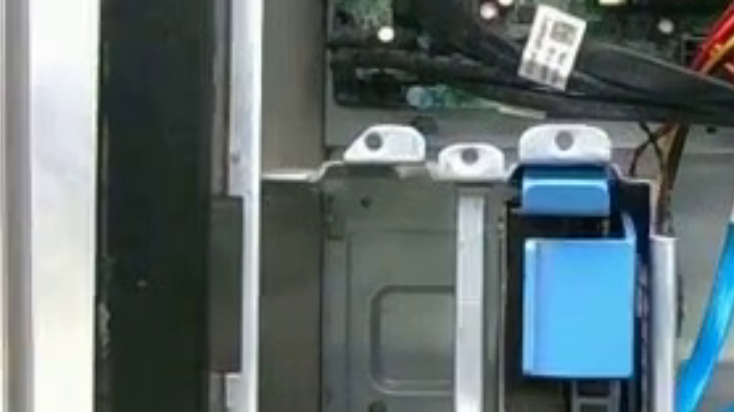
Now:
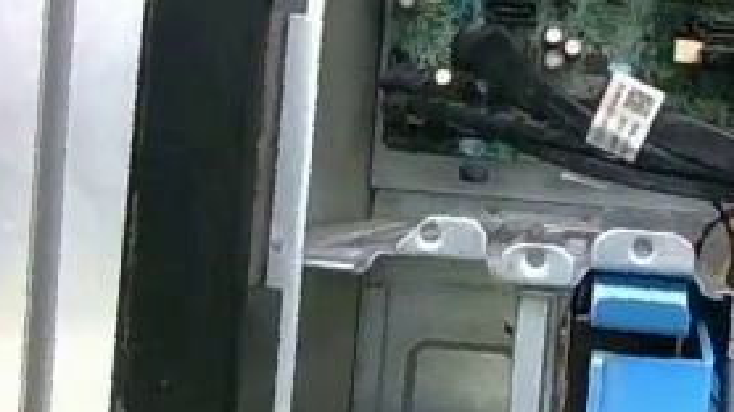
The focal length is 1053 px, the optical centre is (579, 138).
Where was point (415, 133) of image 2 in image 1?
[364, 89]
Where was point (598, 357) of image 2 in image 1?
[531, 244]
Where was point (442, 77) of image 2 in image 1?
[385, 35]
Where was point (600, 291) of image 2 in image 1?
[529, 182]
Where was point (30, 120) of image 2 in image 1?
out of view
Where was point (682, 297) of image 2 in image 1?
[603, 182]
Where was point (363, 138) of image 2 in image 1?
[314, 101]
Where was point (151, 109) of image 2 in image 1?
[113, 41]
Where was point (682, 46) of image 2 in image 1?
out of view
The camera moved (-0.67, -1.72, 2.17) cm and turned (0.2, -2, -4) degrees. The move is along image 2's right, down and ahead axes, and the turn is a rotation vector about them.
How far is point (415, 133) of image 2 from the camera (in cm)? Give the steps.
Match in image 1: (364, 89)
Lens distortion: small
With the camera's turn undone = (364, 89) rotated by (-0.2, 2, 4) degrees = (406, 79)
Shift in y = 79 - 133 = -54 px
Pixels from centre = 79 - 138 = -59 px
Depth = (focal length * move down - pixels from centre * move ahead) / shift = (1053 * (-1.72) - (-59) * 2.17) / (-54) = (-1811.16 - (-128.03)) / (-54) = -1683.13 / (-54) = 31.2 cm
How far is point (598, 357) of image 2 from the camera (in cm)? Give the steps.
Match in image 1: (531, 244)
Lens distortion: small
With the camera's turn undone = (531, 244) rotated by (-0.2, 2, 4) degrees = (560, 245)
Shift in y = 245 - 357 = -112 px
Pixels from centre = 245 - 138 = 107 px
Depth = (focal length * move down - pixels from centre * move ahead) / shift = (1053 * (-1.72) - 107 * 2.17) / (-112) = (-1811.16 - 232.19) / (-112) = -2043.35 / (-112) = 18.2 cm
